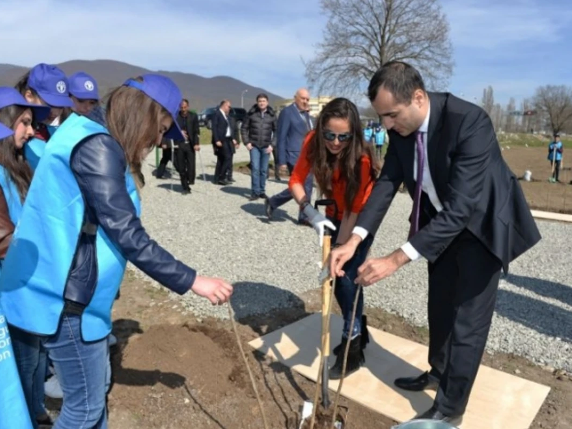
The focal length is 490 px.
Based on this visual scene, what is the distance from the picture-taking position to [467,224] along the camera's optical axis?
2.56 m

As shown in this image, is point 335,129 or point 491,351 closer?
point 335,129

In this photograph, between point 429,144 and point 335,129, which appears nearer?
point 429,144

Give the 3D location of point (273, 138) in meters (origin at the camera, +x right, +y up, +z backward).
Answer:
(-0.28, 1.63, -10.58)

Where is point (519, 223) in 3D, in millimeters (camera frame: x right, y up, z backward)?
(1230, -50, -2602)

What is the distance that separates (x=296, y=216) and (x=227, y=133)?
3.80 metres

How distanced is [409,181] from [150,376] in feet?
7.24

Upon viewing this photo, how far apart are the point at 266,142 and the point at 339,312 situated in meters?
5.98

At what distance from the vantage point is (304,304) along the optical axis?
4869 mm

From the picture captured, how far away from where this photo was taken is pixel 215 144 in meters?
11.9

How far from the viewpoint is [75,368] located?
80.0 inches

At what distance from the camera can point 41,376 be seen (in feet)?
8.83

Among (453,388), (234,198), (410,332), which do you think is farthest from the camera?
(234,198)

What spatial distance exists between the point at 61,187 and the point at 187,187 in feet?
31.8

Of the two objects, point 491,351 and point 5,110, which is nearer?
point 5,110

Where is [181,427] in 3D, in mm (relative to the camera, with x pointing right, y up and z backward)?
(-623, -1277, -2942)

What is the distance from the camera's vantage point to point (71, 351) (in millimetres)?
1997

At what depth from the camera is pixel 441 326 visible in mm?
3143

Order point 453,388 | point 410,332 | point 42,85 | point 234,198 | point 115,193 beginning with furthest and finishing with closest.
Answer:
point 234,198 → point 410,332 → point 42,85 → point 453,388 → point 115,193

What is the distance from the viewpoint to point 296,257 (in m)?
6.43

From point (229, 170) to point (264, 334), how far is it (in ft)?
30.0

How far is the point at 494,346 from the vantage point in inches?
162

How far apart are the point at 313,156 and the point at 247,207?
255 inches
